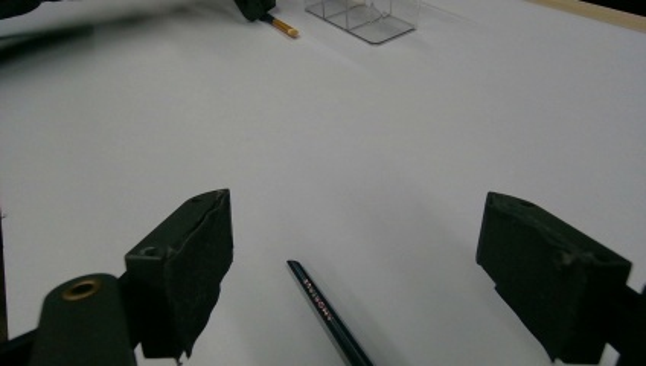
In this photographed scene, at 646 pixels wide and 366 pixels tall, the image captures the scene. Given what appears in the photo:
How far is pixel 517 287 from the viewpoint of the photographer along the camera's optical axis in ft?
0.267

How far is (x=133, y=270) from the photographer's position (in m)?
0.063

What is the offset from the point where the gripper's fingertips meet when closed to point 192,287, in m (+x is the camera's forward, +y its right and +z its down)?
(-0.041, -0.037, 0.016)

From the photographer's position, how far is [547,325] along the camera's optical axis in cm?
7.2

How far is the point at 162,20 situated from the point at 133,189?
288mm

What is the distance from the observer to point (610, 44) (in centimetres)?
28.1

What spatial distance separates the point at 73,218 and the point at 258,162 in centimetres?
11.7

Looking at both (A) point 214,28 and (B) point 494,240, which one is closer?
(B) point 494,240

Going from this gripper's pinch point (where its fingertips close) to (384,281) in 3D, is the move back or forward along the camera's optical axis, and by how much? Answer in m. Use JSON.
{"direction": "forward", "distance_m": 0.046}

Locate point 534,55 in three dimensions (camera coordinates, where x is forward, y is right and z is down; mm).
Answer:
(280, 180, -108)

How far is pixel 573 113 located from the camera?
0.741 feet

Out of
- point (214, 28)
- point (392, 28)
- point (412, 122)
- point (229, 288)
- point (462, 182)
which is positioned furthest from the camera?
point (214, 28)

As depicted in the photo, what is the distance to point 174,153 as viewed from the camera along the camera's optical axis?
0.235 meters

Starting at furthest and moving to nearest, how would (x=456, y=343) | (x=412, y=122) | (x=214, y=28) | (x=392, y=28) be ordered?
(x=214, y=28), (x=392, y=28), (x=412, y=122), (x=456, y=343)

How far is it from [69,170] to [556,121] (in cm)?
34.0

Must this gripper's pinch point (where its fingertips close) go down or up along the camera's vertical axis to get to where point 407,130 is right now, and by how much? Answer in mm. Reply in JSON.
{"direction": "up", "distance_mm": 43}

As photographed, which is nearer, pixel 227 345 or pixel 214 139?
pixel 227 345

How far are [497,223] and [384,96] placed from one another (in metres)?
0.187

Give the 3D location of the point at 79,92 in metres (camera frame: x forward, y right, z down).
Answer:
(0.303, -0.224, -0.084)

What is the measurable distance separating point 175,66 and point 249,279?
0.820 feet

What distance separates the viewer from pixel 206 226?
77 mm

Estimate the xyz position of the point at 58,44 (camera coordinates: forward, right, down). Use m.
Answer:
(0.374, -0.300, -0.157)

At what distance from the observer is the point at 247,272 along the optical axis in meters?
0.168

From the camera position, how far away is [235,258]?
0.571 ft

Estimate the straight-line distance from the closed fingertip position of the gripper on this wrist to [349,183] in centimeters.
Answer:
9.0
